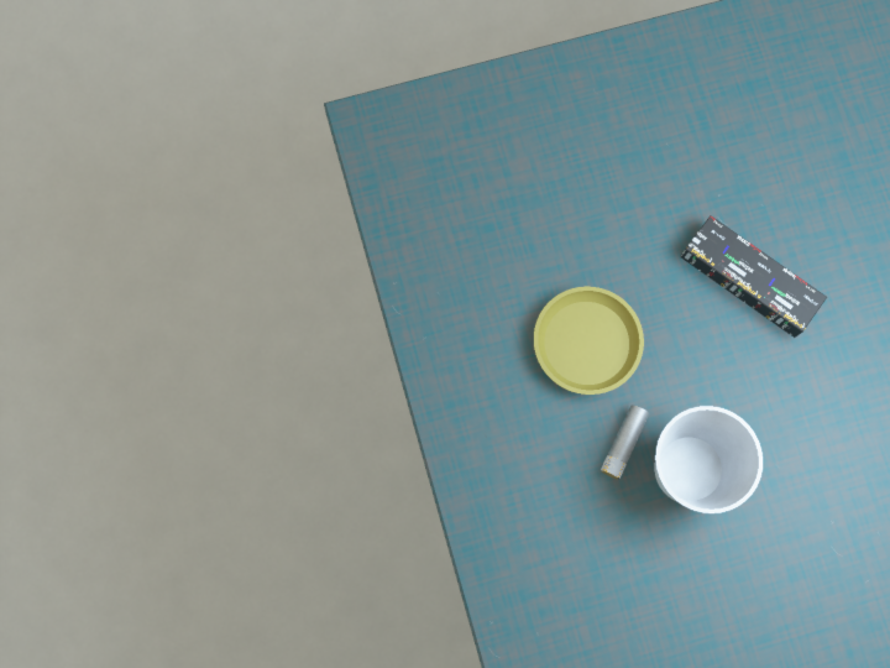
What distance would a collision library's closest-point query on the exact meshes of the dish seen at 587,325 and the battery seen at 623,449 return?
20 millimeters.
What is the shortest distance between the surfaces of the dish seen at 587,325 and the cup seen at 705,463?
60 millimeters.
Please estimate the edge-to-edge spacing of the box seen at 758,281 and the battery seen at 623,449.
139 millimeters.
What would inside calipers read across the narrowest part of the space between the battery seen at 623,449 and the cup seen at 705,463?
20 millimeters.
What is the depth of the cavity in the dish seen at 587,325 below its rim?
13 millimeters.
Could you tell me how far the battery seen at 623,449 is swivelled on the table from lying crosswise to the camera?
64 deg.
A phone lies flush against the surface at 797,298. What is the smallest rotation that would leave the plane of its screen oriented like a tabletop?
0 deg.
